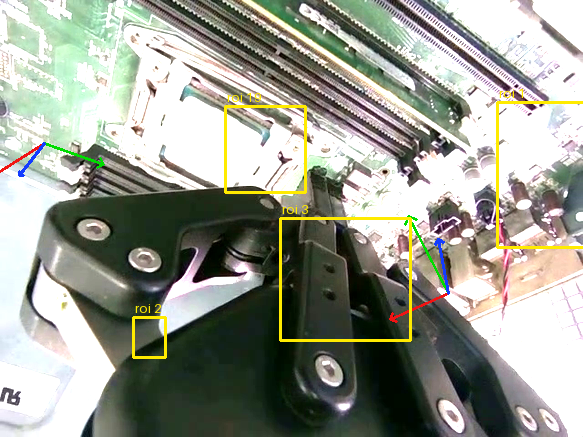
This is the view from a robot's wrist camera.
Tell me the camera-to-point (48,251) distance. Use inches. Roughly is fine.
Point (48,251) sits 3 in from the camera.
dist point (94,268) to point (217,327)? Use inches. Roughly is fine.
A string stretched from point (94,268) to point (217,327) would measure 1 in.
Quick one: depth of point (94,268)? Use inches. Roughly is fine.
Along the camera's viewing axis, point (94,268) is 3 in out.
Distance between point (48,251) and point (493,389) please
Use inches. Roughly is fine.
Measured point to point, point (48,251) and point (493,389) are 4 in apart.
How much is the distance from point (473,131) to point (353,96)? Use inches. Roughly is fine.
Going straight from point (473,131) to point (353,96) covers 2 in.
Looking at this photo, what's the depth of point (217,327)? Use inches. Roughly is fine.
Looking through the camera, point (217,327) is about 3 in away.
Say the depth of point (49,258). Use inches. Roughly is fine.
The range from the camera to point (49,258) is 3 in.
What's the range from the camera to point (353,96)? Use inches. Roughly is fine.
In camera coordinates, point (353,96) has a depth of 6 in.
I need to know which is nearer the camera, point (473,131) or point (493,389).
In the comparison between point (473,131) and point (493,389), the closer to the camera is point (493,389).
